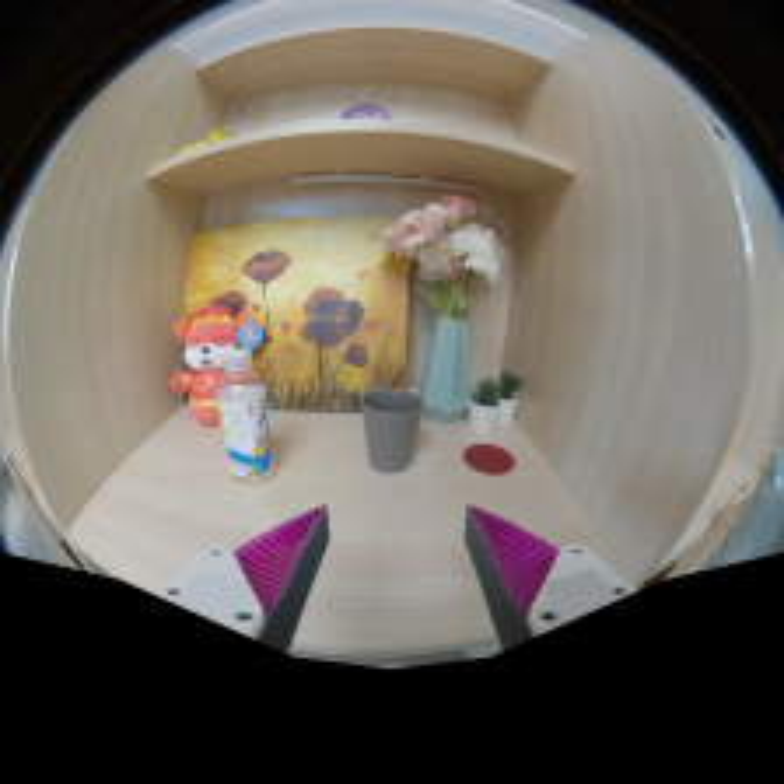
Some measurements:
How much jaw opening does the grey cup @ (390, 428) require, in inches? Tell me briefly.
About 2.8 inches across.
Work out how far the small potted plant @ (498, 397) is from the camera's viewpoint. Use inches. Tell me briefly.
It's about 21.9 inches away.
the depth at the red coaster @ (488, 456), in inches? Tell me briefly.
Approximately 19.2 inches.
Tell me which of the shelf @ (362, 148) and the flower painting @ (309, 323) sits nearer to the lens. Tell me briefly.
The shelf is closest.
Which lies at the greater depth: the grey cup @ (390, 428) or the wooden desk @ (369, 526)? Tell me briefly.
The grey cup is further away.
